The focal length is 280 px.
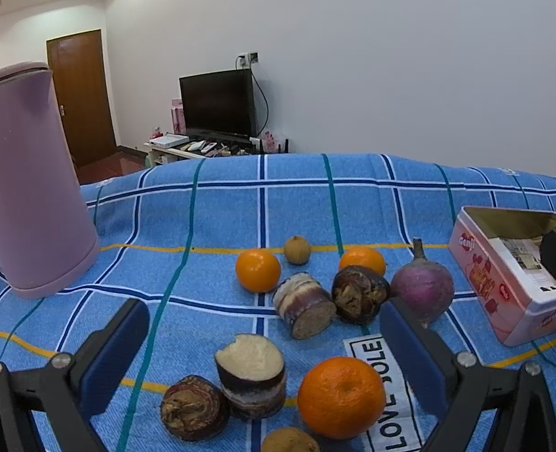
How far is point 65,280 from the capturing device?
0.731 feet

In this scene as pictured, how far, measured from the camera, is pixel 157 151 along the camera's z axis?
2.144 metres

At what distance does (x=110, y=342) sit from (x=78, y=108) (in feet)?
14.405

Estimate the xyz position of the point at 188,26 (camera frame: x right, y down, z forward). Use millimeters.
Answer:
(-716, -1657, 1776)

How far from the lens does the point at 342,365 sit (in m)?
0.126

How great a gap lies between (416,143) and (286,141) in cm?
70.9

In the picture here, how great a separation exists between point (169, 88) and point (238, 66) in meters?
1.040

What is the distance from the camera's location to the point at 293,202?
11.86 inches

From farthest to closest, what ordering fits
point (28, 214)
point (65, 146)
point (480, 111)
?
point (480, 111)
point (65, 146)
point (28, 214)

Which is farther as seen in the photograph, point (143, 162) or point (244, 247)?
point (143, 162)

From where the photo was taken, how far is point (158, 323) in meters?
0.189

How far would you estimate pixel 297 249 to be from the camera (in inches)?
9.98

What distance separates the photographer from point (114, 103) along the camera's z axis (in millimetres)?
3332

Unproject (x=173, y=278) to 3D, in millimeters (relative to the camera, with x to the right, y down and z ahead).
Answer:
(-94, 48, 237)

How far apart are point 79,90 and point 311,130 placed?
359.3 cm

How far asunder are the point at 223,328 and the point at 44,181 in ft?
0.708

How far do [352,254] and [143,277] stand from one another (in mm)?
187

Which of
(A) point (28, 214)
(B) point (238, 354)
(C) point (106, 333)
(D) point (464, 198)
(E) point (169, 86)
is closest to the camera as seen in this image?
(C) point (106, 333)

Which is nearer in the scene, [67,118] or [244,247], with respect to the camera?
[244,247]

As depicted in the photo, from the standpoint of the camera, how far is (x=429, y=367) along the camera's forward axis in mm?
67

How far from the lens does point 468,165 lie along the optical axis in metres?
1.046

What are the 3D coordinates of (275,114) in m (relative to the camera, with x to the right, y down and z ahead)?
(-0.012, -0.701, 1.655)

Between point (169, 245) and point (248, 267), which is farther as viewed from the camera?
point (169, 245)
